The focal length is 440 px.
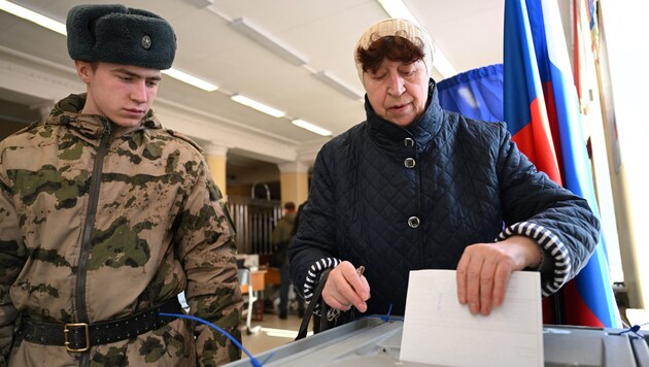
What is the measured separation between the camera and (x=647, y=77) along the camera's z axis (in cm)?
144

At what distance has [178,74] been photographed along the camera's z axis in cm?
559

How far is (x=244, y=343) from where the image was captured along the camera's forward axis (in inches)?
179

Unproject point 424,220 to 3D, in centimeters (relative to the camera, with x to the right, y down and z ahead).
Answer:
(22, 8, 98)

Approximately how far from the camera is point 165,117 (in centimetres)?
696

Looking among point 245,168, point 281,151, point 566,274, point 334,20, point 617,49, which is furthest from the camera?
point 245,168

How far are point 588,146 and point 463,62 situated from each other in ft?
9.75

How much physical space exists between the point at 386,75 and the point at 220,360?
76 cm

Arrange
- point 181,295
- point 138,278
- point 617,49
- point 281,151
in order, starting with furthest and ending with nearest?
1. point 281,151
2. point 617,49
3. point 181,295
4. point 138,278

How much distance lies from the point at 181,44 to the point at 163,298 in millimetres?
4321

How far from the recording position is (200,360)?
3.47 ft

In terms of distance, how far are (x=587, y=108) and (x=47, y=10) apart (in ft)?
14.6

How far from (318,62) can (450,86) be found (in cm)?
392

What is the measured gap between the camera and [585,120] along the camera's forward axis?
2.64 meters

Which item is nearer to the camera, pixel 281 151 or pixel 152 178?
pixel 152 178

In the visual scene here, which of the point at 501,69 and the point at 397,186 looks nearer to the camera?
the point at 397,186

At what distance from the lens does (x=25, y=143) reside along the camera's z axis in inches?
40.8

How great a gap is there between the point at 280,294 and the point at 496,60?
4.16 m

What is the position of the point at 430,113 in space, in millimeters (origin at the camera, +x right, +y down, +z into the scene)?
(242, -159, 1010)

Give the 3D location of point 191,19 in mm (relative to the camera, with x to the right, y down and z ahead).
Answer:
(-1275, -1571, 4211)

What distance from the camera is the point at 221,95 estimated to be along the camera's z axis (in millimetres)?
6488

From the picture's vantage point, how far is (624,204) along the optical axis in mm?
1640

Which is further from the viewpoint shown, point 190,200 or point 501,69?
point 501,69
